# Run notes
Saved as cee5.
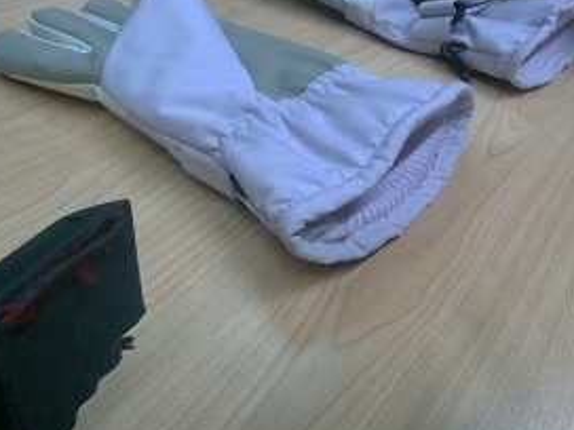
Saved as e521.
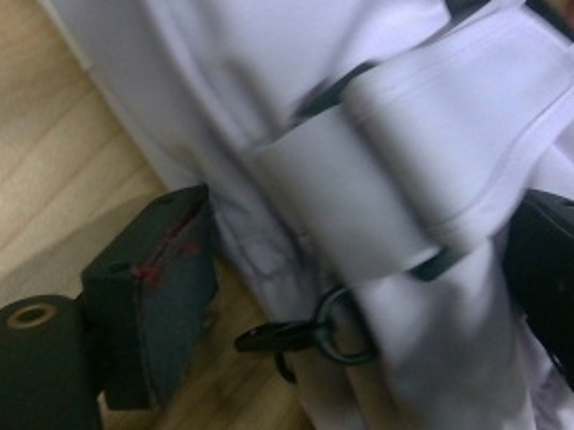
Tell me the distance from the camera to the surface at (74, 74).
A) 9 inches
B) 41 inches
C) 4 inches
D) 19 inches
C
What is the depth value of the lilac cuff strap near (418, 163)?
3 inches
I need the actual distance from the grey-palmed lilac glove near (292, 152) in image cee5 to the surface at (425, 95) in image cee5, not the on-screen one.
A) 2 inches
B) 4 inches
A
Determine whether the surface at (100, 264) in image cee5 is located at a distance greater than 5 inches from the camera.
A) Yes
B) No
B
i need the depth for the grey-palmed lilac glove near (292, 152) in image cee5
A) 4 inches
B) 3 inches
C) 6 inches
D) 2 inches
C
